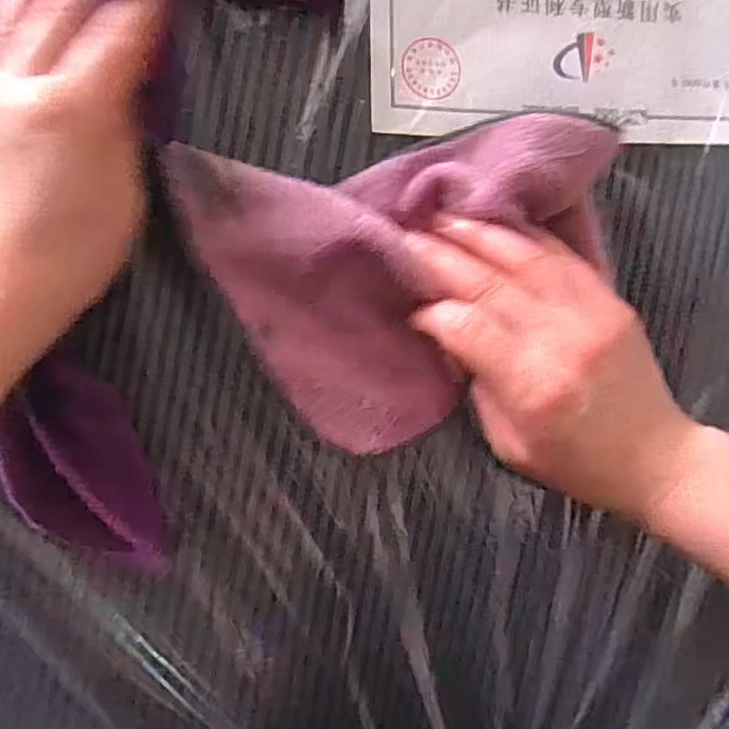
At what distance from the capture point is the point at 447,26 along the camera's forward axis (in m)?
0.27

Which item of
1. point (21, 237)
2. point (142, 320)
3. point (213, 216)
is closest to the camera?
point (21, 237)

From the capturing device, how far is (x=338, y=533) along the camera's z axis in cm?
28.4

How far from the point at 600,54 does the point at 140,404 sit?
0.27 m

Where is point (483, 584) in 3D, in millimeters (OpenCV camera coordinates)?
(59, 109, 296)

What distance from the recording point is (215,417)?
275 mm

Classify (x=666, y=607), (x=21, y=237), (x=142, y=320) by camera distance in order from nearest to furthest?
(x=21, y=237)
(x=142, y=320)
(x=666, y=607)

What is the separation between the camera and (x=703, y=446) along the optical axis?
0.25 metres

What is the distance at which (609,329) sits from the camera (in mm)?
235

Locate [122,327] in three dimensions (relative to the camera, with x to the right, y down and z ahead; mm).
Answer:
(-109, -17, 268)

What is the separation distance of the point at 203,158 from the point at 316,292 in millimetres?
72

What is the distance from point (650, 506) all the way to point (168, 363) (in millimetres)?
217

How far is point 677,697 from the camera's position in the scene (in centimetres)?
31.6

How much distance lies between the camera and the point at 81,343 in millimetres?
268

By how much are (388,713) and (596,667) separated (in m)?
0.11

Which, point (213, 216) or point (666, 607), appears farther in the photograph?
point (666, 607)

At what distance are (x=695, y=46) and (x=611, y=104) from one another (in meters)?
0.05

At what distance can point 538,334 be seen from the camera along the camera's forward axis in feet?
0.76

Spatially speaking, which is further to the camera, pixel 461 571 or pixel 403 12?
pixel 461 571

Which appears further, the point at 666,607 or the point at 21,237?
the point at 666,607

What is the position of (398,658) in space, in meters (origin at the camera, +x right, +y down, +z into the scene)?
(0.017, 0.143, 0.292)

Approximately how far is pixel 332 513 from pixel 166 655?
0.10m

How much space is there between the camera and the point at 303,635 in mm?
286
